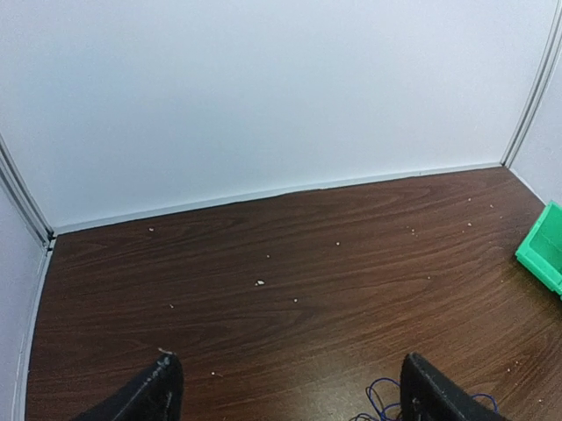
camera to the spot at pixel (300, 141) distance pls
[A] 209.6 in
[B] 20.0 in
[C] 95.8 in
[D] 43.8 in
B

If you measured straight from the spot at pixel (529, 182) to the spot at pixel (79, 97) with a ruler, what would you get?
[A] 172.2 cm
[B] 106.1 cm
B

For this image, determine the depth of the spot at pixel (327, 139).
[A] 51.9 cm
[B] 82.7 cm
A

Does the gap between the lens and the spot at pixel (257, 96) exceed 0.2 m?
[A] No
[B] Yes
B

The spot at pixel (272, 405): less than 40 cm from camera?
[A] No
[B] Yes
B

